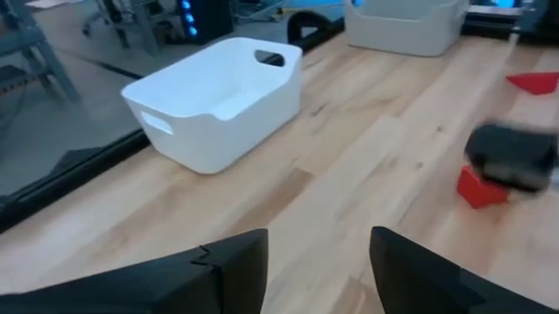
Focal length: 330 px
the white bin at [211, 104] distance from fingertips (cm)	42
